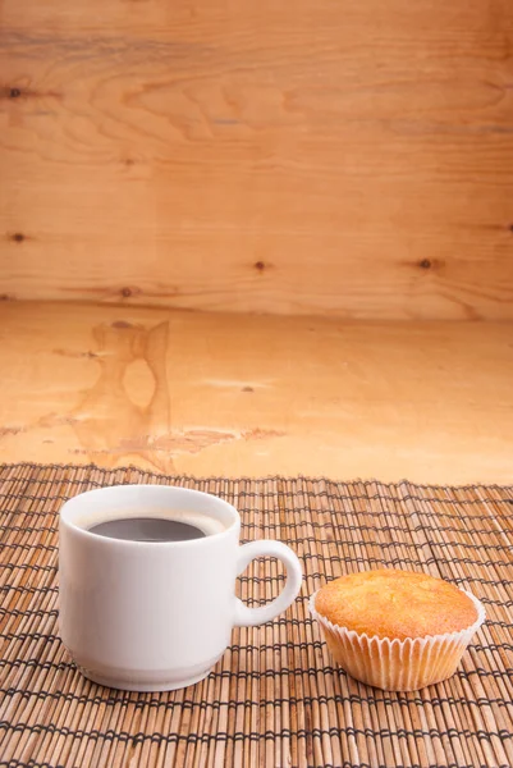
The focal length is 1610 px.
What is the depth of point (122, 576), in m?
0.65
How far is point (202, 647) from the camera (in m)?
0.66
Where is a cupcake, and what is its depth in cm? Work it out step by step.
Location: (397, 626)
Edges: (312, 615), (471, 635)
Apparent size = √((471 − 312)² + (635 − 615)²) = 160 px
Real size ≈ 6.7 cm
Distance from the camera = focal length × real size ÷ apparent size = 1610 × 6.7 ÷ 160 = 67.4 cm
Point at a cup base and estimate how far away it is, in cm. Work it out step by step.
Location: (143, 685)
Edges: (82, 673), (207, 676)
Apparent size = √((207 − 82)² + (676 − 673)²) = 125 px
Real size ≈ 5.2 cm
Distance from the camera = focal length × real size ÷ apparent size = 1610 × 5.2 ÷ 125 = 67.0 cm
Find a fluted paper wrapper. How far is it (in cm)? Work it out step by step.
Location: (398, 654)
Edges: (330, 650), (462, 654)
Apparent size = √((462 − 330)² + (654 − 650)²) = 132 px
Real size ≈ 5.5 cm
Distance from the camera = focal length × real size ÷ apparent size = 1610 × 5.5 ÷ 132 = 67.1 cm
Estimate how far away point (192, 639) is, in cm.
65.6
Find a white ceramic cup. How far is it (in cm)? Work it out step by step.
Location: (156, 588)
Edges: (59, 600), (299, 572)
Apparent size = √((299 − 59)² + (600 − 572)²) = 242 px
Real size ≈ 9.9 cm
Distance from the camera = focal length × real size ÷ apparent size = 1610 × 9.9 ÷ 242 = 65.9 cm
